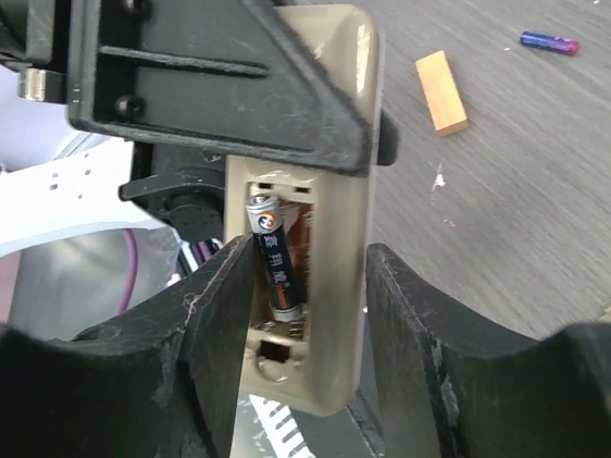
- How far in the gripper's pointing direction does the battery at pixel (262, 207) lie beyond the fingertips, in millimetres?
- 8 mm
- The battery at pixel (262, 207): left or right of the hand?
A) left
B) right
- A
